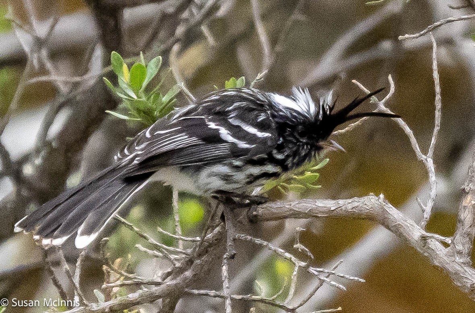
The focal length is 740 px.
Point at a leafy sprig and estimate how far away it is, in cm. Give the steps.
Pixel: (139, 92)
Edge pixels: (111, 53), (161, 117)
Apparent size = sqrt((161 - 111)**2 + (117 - 53)**2) = 81 px
Physical size ~ 2.6 cm
Distance from the camera = focal length * physical size / apparent size = 740 * 2.6 / 81 = 23.8 cm
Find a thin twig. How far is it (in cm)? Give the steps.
Pixel: (433, 138)
Edge pixels: (424, 226), (430, 33)
Apparent size = sqrt((430 - 424)**2 + (226 - 33)**2) = 193 px
Physical size ~ 5.9 cm
Distance from the camera = focal length * physical size / apparent size = 740 * 5.9 / 193 = 22.6 cm
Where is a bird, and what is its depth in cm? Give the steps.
Pixel: (199, 155)
Edge pixels: (14, 229), (382, 89)
Apparent size = sqrt((382 - 14)**2 + (229 - 89)**2) = 394 px
Physical size ~ 12.8 cm
Distance from the camera = focal length * physical size / apparent size = 740 * 12.8 / 394 = 24.0 cm
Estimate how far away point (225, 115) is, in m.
0.249
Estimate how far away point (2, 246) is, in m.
0.300
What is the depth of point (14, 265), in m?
0.299
